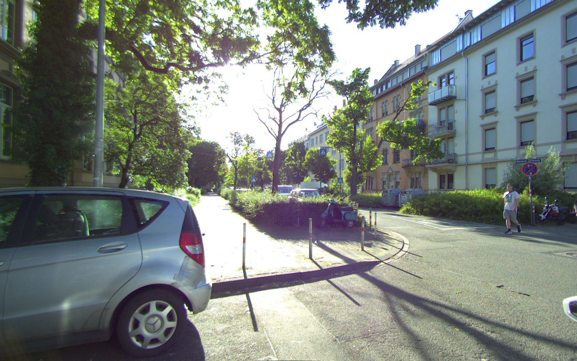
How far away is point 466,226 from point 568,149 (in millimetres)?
14569

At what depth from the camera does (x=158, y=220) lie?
308 cm

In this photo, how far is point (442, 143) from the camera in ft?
98.4

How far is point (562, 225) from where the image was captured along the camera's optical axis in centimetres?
1307

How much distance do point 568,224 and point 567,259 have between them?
30.8 feet

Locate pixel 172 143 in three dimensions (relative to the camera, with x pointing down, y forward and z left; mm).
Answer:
(-2452, 20423, 7972)

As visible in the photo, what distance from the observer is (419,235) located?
400 inches

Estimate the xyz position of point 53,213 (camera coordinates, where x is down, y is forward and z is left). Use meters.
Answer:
(0.31, 2.87, 2.26)

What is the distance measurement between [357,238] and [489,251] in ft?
11.3

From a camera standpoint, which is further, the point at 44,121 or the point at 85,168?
the point at 85,168

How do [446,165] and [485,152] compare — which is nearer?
[485,152]

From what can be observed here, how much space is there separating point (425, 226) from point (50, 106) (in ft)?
43.6

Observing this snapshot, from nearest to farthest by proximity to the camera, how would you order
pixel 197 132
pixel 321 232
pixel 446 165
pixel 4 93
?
pixel 321 232 → pixel 4 93 → pixel 197 132 → pixel 446 165

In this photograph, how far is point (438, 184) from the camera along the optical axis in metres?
32.3

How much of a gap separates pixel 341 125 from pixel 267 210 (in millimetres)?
19498

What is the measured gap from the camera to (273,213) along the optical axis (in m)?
11.4

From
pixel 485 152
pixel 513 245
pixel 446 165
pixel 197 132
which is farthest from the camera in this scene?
pixel 446 165

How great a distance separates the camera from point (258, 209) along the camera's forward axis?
1237cm

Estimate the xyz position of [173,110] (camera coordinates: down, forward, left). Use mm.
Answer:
(-4166, 18422, 7108)

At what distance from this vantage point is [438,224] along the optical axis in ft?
43.2

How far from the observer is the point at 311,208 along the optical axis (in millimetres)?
11631

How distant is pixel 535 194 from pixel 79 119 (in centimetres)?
2093

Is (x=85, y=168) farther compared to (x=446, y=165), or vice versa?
(x=446, y=165)
